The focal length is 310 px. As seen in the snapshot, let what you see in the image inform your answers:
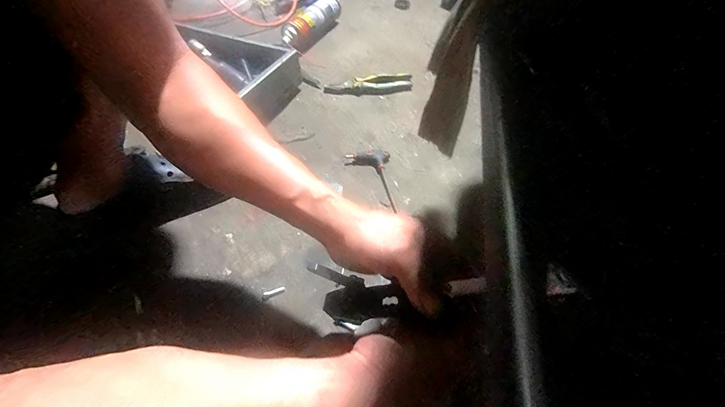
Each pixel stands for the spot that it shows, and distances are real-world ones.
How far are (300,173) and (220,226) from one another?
24.3 centimetres

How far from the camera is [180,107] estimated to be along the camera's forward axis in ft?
0.856

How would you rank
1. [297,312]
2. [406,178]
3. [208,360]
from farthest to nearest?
[406,178]
[297,312]
[208,360]

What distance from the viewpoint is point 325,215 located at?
10.40 inches

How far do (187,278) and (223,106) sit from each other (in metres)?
0.252

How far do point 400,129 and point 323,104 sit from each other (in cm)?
18.2

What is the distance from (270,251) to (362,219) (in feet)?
0.726

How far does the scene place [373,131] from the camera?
1.993 feet

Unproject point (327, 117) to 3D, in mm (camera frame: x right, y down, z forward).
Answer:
(-73, -180, 639)

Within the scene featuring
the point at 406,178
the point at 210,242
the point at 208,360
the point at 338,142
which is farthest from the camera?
the point at 338,142

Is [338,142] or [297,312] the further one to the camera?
[338,142]

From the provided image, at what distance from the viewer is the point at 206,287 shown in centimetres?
40.1

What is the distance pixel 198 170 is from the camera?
0.930ft

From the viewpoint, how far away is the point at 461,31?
21.6 cm

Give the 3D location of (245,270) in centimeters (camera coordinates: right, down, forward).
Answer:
(-15.9, 9.1, 41.5)

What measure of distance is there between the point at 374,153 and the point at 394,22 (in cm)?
58.8

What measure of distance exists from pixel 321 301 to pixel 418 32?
814mm

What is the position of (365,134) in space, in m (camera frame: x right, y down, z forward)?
(0.007, -0.137, 0.604)

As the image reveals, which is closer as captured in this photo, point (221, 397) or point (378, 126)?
point (221, 397)

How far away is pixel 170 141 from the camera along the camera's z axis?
275 millimetres

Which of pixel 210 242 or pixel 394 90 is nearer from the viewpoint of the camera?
pixel 210 242

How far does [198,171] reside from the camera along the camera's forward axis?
28.4 centimetres

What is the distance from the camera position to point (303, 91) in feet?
2.246
